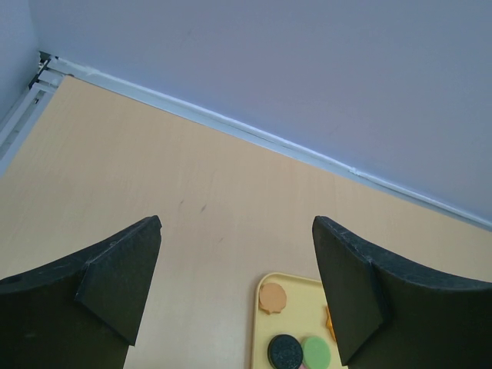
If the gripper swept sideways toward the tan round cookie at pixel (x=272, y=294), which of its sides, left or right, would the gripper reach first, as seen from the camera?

left

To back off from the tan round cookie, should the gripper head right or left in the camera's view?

left

